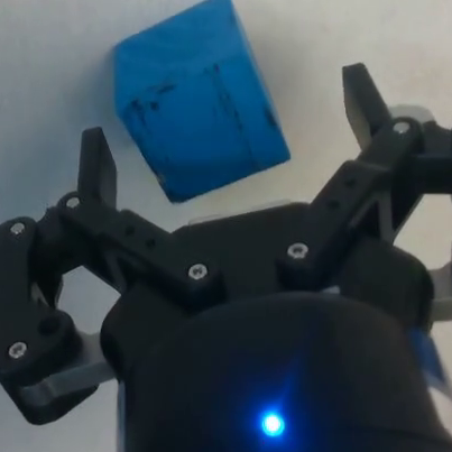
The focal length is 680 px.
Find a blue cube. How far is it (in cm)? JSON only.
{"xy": [199, 97], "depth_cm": 23.2}
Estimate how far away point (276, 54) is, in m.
0.28
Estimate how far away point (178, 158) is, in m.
0.25
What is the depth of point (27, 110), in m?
0.29
